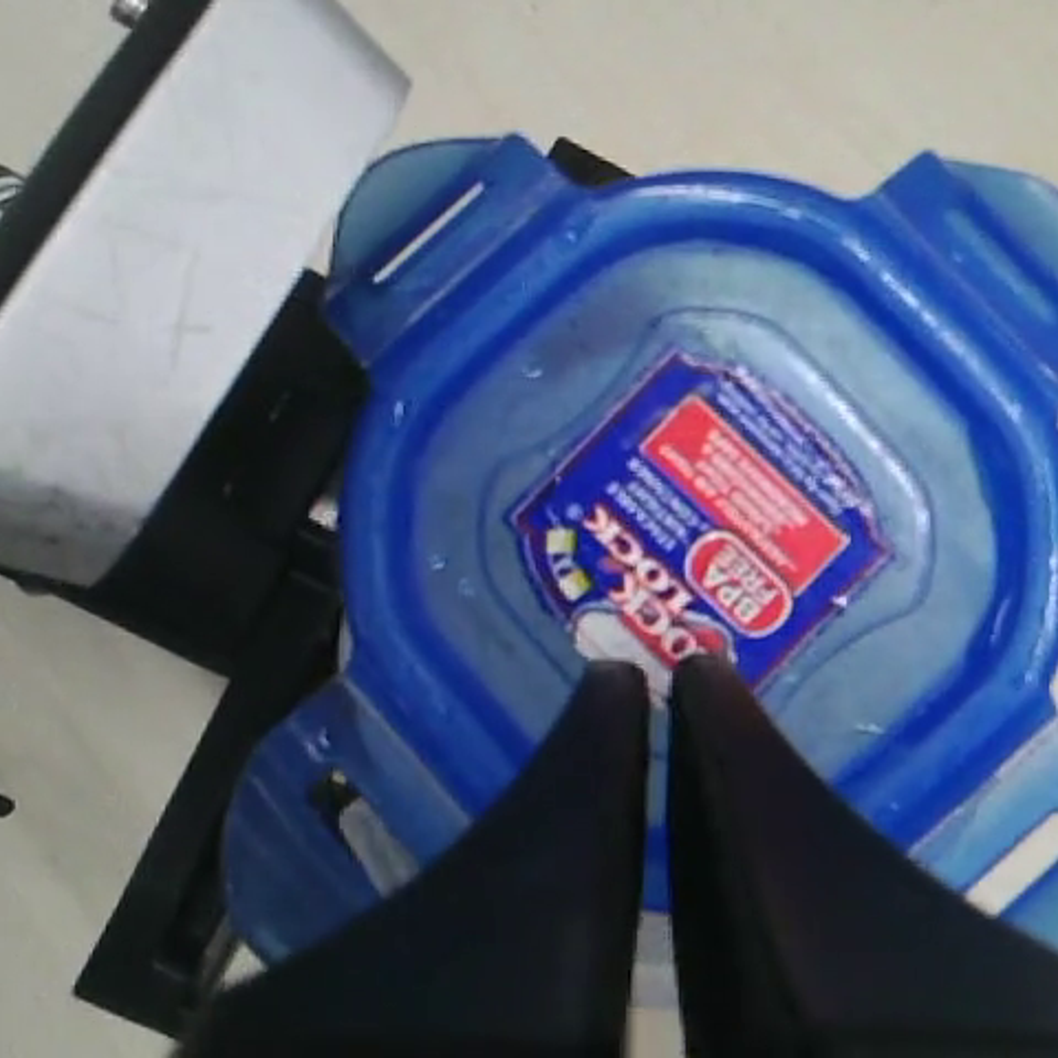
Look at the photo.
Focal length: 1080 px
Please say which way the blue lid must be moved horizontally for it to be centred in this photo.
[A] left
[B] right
A
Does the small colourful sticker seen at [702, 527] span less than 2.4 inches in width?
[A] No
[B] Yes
B
